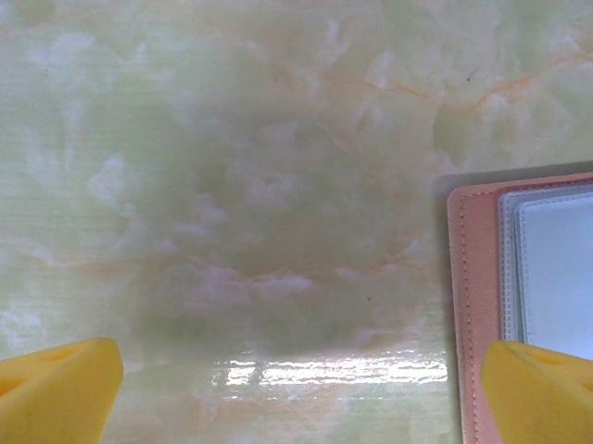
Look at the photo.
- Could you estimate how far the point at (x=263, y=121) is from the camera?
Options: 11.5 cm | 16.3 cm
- 11.5 cm
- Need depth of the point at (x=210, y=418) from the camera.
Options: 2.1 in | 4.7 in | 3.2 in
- 4.7 in
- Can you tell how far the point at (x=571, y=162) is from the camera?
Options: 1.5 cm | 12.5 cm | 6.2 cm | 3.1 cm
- 12.5 cm
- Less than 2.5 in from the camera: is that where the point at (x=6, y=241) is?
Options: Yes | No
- No
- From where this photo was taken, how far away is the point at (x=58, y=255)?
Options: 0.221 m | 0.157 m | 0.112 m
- 0.112 m
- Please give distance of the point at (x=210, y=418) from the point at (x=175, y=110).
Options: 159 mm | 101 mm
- 101 mm
